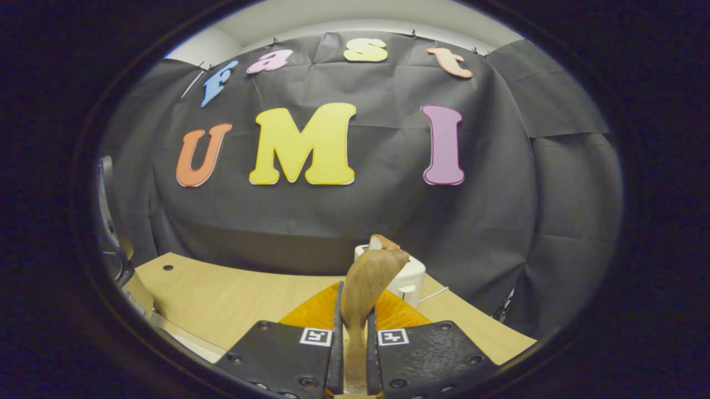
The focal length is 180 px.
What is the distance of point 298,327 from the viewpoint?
0.072 m

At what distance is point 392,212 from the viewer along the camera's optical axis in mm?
553

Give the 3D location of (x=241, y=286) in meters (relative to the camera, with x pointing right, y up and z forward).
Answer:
(-0.341, -0.244, 0.445)

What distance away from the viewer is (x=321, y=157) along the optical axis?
51.9cm

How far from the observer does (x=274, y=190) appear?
1.719 feet

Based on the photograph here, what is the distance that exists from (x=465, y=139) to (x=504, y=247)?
18.97 inches

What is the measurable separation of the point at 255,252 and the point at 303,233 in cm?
19.3

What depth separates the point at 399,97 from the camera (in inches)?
19.90

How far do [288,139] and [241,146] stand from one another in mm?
176

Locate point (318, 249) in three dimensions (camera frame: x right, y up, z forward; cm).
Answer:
(-10.7, -11.7, 55.7)

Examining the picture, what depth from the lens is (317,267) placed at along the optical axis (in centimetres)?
57.2

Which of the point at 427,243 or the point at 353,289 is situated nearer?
the point at 353,289

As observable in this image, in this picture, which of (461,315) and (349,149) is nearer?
(461,315)

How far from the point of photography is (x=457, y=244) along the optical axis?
0.568 m

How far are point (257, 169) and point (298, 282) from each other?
16.74 inches

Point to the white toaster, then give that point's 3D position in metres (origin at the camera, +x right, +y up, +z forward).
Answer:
(414, 277), at (0.115, -0.130, 0.315)

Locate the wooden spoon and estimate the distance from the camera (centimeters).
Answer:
[364,288], 9.0 centimeters

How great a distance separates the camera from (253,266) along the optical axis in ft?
1.823

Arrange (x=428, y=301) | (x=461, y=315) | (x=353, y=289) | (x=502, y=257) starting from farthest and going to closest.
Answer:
(x=502, y=257) → (x=428, y=301) → (x=461, y=315) → (x=353, y=289)
